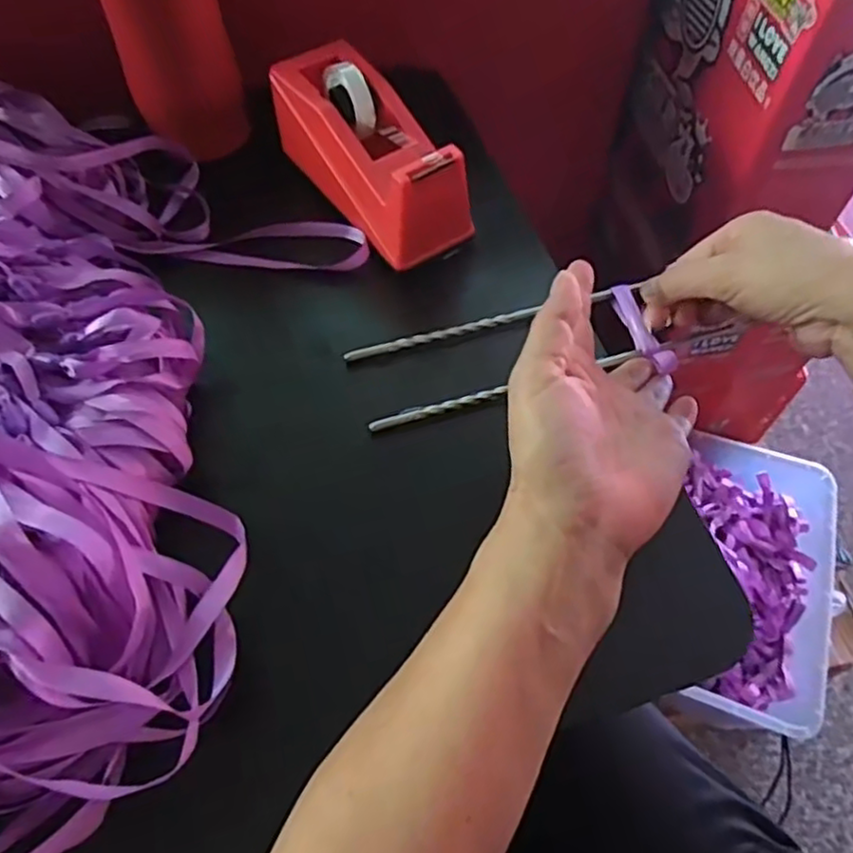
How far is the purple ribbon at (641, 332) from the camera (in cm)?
40.0
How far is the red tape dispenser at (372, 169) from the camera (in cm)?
42.8
